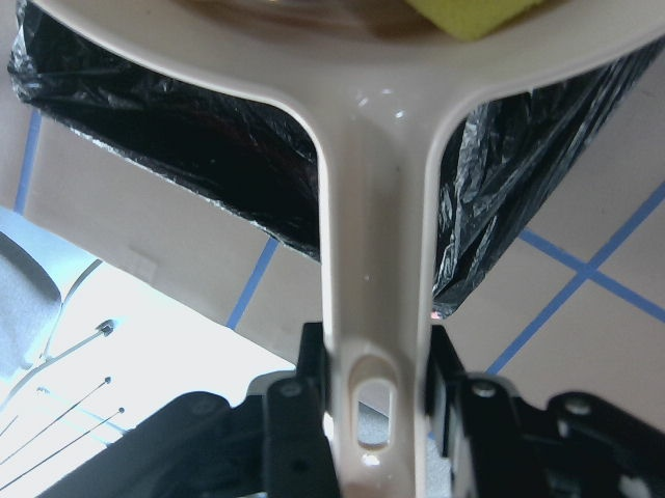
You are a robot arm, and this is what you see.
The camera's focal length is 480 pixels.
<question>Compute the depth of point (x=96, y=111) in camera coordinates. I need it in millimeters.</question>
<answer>347 mm, roughly.</answer>
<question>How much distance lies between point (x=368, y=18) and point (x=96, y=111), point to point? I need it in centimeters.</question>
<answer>Around 27.2 cm.</answer>
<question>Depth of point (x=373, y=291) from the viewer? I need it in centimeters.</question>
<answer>Around 13.5 cm.</answer>
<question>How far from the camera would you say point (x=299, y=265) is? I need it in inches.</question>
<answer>Roughly 18.0 in from the viewpoint.</answer>
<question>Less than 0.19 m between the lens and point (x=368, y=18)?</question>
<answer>yes</answer>
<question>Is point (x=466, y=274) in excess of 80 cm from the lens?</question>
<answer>no</answer>
